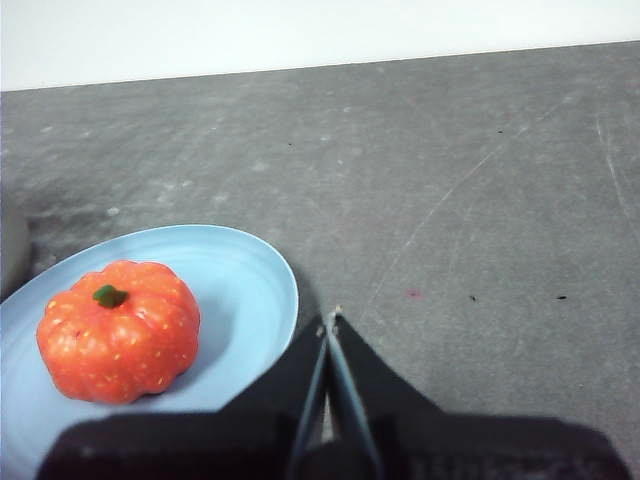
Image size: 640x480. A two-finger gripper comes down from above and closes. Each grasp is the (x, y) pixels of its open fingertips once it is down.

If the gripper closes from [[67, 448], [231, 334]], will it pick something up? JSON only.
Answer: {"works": false, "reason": "slips"}

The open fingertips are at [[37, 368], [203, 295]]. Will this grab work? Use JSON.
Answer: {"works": true}

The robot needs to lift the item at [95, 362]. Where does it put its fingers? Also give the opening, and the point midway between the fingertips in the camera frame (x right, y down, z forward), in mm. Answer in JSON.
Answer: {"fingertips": [[38, 377], [199, 289]], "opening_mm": 90, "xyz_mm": [-112, 51, 250]}

